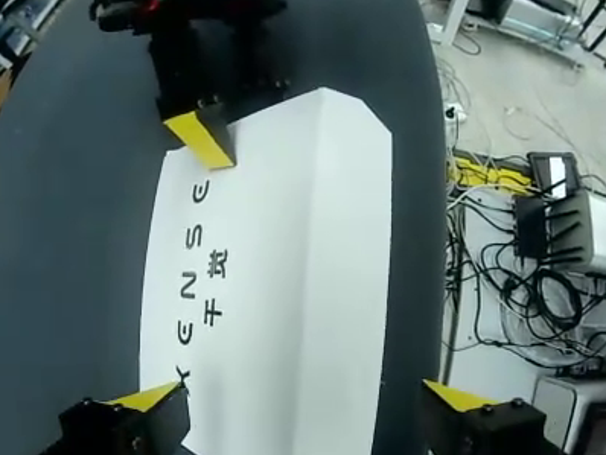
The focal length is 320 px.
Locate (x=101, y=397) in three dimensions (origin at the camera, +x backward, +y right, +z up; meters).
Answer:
(-0.226, -0.192, -0.152)

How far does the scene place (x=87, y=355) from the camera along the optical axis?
238 millimetres

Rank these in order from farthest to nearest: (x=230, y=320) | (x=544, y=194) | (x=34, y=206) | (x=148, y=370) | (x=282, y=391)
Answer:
(x=544, y=194) > (x=34, y=206) > (x=148, y=370) > (x=230, y=320) > (x=282, y=391)

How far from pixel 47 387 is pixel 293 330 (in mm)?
323

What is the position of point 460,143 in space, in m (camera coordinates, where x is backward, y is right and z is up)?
(-1.047, 0.567, 0.323)

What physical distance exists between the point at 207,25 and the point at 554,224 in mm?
1056

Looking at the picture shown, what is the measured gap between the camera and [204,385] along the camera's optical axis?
14.3cm

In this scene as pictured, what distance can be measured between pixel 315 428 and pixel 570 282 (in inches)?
42.87

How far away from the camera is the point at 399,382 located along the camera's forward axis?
206 millimetres

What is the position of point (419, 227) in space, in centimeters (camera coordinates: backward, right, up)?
(-23.3, 8.8, 0.2)

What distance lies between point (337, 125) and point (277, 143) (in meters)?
0.030

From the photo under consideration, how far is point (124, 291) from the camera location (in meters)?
0.249

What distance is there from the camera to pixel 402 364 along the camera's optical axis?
0.686 feet

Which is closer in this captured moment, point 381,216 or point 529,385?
point 381,216

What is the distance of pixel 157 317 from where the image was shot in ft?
0.590

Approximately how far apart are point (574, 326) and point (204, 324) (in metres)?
1.079

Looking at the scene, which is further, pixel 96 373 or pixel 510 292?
pixel 510 292

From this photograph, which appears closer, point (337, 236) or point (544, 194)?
point (337, 236)

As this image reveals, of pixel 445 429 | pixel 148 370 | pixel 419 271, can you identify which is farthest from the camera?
pixel 419 271

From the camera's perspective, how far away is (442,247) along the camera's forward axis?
22.8cm

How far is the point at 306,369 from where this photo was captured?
0.383ft

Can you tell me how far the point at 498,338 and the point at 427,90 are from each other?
83.1 centimetres

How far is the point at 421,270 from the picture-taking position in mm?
225
